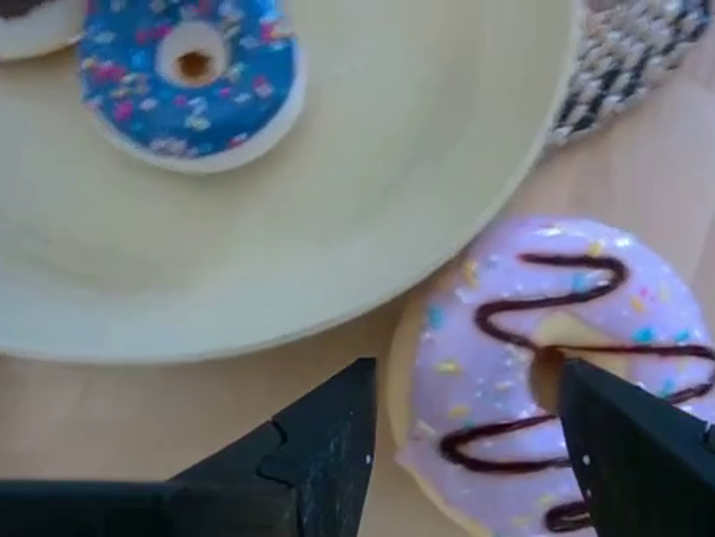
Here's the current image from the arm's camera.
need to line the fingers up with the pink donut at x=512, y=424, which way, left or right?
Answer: Right
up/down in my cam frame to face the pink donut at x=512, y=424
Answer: Down
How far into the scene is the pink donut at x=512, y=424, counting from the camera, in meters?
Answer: About 0.117 m
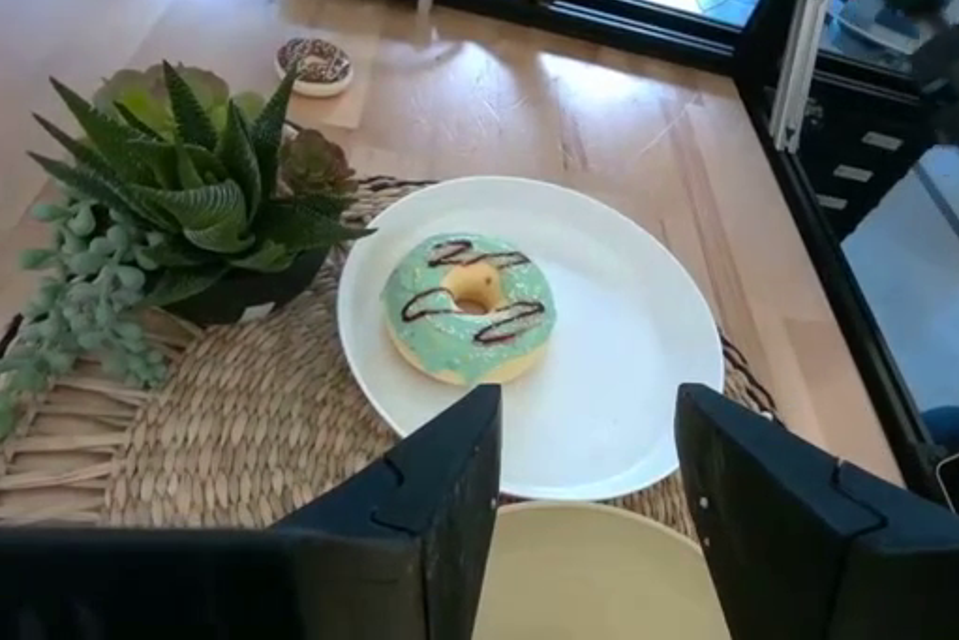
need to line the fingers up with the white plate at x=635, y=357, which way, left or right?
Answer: Right
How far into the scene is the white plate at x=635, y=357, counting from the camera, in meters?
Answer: About 0.334 m
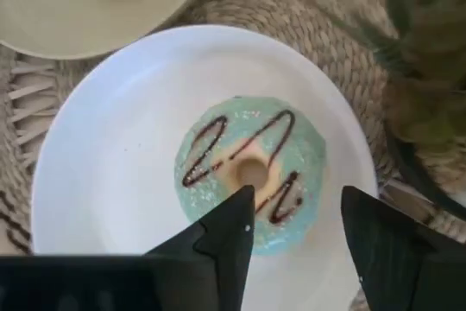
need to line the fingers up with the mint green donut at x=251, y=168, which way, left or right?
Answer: Left
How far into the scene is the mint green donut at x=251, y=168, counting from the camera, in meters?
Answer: About 0.146 m
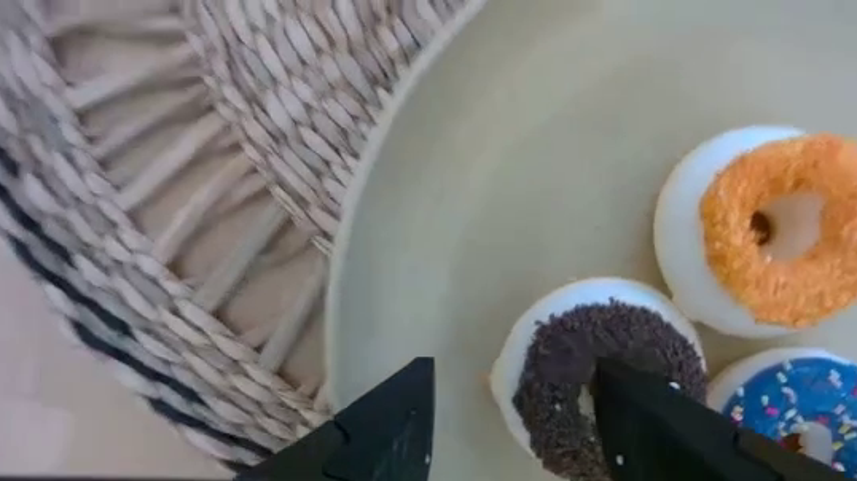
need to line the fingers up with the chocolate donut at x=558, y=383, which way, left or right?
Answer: Right
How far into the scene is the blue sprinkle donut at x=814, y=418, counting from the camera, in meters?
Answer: About 0.116 m
